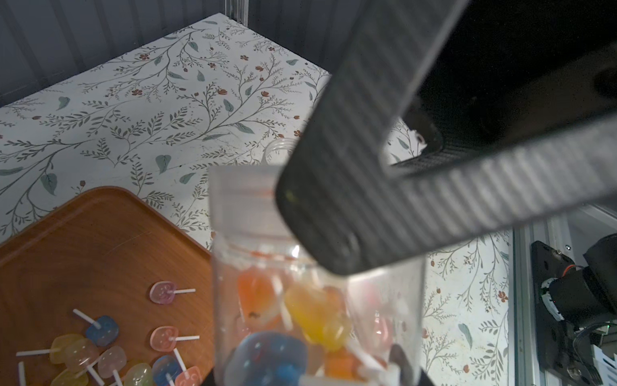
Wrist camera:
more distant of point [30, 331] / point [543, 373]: point [543, 373]
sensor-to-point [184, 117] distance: 42.0cm
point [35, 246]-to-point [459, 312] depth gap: 7.0cm
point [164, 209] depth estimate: 32.7cm
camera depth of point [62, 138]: 34.9cm
